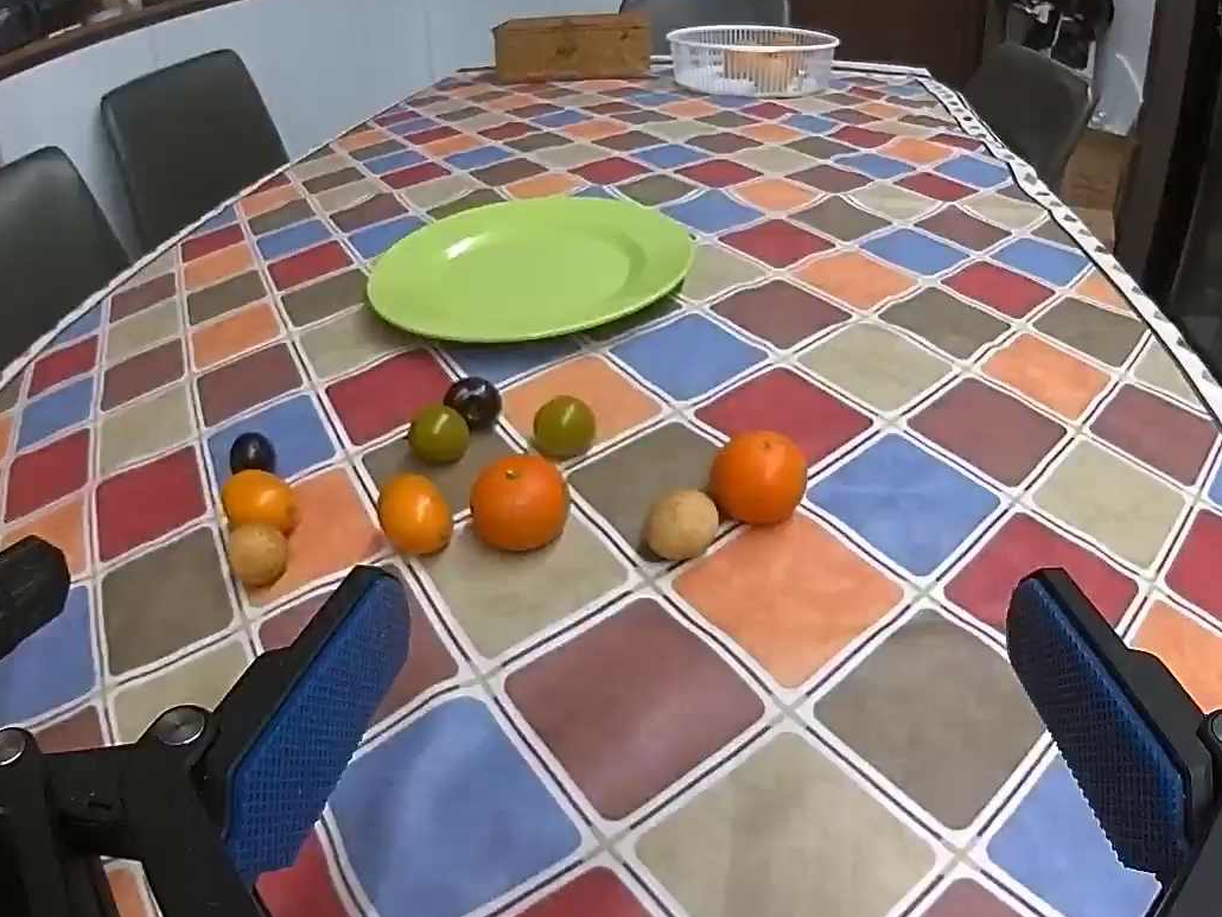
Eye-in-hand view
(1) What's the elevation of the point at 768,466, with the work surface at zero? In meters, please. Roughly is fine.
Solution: 0.03 metres
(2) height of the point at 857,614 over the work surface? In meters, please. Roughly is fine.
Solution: 0.00 metres
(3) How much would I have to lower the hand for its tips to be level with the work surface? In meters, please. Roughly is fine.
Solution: 0.12 metres
